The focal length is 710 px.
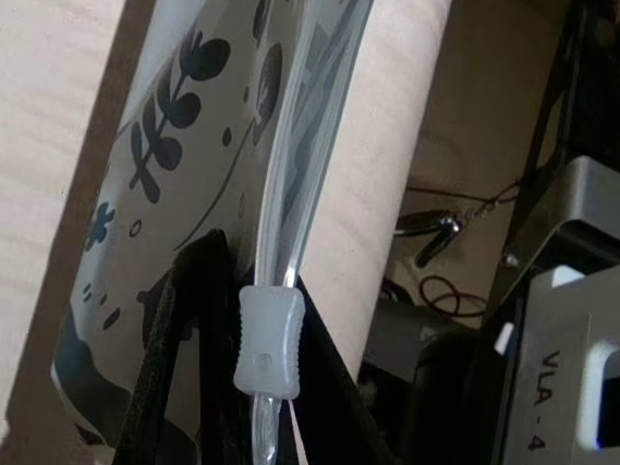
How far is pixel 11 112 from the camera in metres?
0.224

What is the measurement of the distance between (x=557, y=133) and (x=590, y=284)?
15.7 cm

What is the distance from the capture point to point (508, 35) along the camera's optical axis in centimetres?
166.6

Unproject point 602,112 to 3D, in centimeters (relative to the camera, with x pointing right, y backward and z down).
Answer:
(19.9, -55.4, -8.2)

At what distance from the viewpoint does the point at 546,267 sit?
50.2 centimetres

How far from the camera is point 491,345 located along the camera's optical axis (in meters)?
0.483

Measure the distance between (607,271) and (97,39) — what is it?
0.319 metres

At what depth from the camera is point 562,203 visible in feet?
1.662

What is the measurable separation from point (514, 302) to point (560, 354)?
0.060 metres

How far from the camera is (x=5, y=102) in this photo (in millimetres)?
225

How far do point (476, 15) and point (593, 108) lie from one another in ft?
3.746

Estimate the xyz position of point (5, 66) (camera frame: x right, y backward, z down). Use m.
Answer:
(-0.102, -0.229, -0.056)

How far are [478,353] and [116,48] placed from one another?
13.04 inches

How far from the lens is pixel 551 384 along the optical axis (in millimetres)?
430

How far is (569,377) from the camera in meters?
0.422

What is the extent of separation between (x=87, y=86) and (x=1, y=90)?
3.0 cm

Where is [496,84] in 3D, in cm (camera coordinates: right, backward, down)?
(36.9, -159.4, -30.1)

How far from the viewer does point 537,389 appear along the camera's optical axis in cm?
43.9
